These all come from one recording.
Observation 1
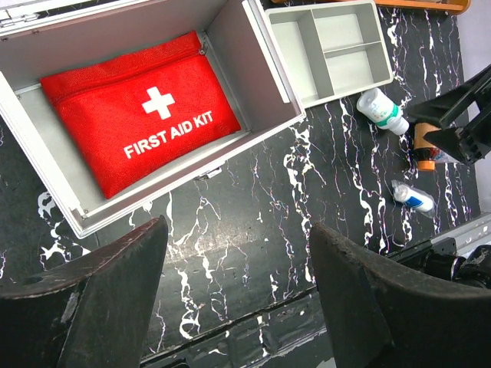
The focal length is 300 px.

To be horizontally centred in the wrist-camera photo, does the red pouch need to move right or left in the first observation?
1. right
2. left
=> 1.
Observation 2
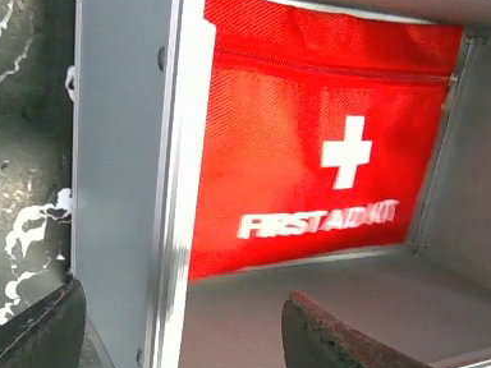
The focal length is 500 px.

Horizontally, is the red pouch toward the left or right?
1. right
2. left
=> 1.
